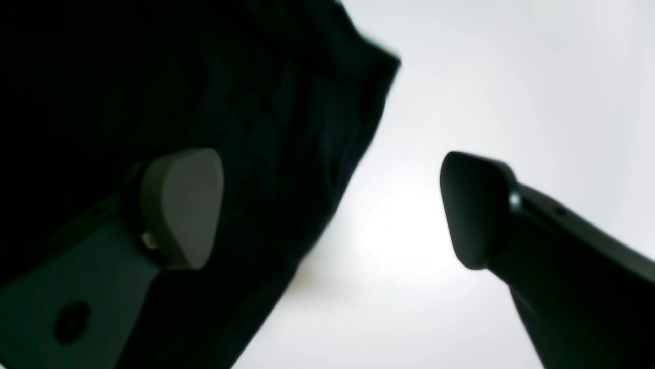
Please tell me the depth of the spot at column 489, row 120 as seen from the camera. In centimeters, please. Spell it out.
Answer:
Twenty-two centimetres
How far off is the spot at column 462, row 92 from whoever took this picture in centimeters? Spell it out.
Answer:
Twenty-two centimetres
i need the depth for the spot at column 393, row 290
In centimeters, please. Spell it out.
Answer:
Twenty centimetres
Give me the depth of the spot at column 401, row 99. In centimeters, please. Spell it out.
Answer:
Twenty-one centimetres
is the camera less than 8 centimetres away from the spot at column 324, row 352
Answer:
No
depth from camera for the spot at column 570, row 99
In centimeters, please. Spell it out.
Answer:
Twenty-three centimetres
